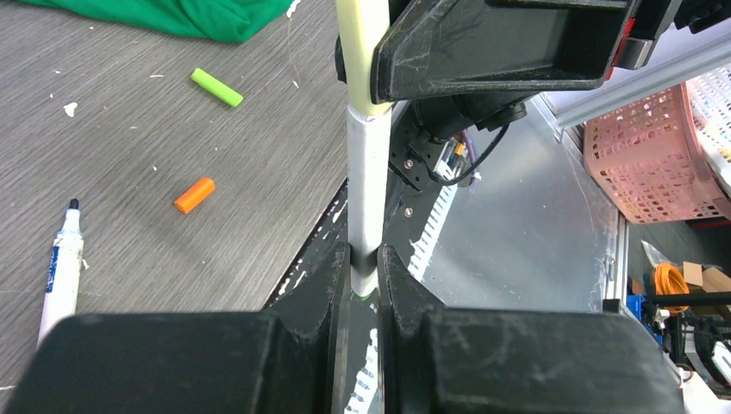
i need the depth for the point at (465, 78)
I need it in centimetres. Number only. 10.0
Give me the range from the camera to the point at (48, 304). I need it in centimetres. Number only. 21.1
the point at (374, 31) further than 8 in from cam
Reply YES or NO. NO
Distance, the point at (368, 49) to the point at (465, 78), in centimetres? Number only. 3.1
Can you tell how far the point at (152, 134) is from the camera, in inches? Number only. 10.9
